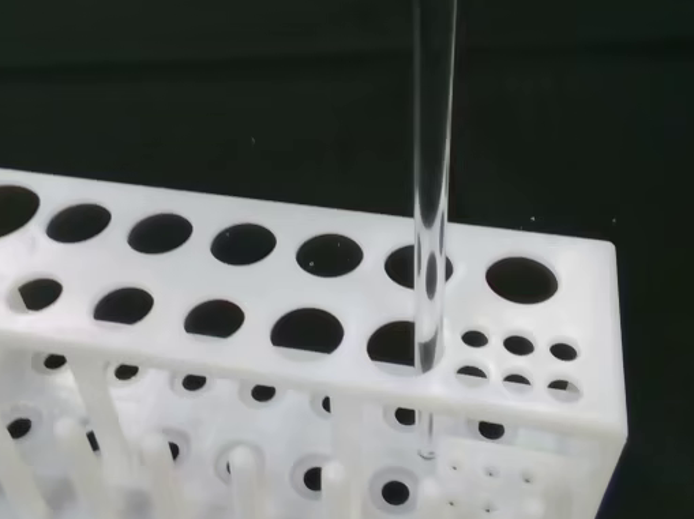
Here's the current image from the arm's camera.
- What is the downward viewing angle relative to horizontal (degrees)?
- 47°
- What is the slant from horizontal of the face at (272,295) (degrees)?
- 0°
